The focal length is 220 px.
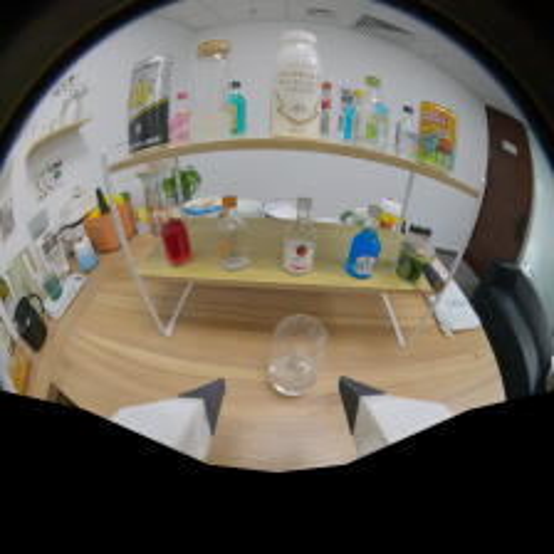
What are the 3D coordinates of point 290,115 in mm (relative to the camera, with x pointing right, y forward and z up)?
(13, 162, 156)

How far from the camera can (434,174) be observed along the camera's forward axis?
166mm

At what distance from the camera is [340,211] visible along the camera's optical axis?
2074mm

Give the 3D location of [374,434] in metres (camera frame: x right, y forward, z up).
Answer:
(0.040, 0.064, -0.063)

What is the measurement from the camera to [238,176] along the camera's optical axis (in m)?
1.905

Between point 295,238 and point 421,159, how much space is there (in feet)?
0.636

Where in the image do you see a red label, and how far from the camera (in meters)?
(300, 241), 0.252 meters

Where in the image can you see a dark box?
(149, 105)

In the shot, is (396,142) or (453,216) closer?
(396,142)

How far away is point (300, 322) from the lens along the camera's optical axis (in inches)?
10.56

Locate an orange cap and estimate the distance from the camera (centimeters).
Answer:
(228, 201), 24.0 centimeters

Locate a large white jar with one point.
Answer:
(295, 85)

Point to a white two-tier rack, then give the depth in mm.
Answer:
(298,275), 282 mm

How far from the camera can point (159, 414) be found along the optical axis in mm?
69

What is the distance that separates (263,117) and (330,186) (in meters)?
0.924

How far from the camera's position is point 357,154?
169 millimetres

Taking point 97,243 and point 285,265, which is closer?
point 285,265

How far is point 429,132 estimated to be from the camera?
0.506ft

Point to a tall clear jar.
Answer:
(213, 90)

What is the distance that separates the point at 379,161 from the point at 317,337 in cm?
21.7

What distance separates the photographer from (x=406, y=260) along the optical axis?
0.267 m

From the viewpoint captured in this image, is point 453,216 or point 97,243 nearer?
point 97,243

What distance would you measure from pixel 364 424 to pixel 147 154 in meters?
0.284
